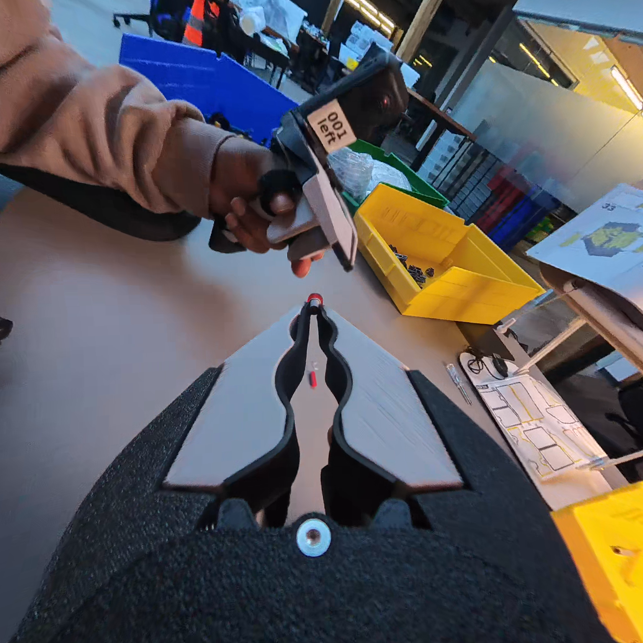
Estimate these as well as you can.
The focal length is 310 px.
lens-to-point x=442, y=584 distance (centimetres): 4.4
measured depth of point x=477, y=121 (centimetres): 514.2
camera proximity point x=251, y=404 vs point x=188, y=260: point x=251, y=404
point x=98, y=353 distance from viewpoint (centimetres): 21.3
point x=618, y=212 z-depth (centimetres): 36.6
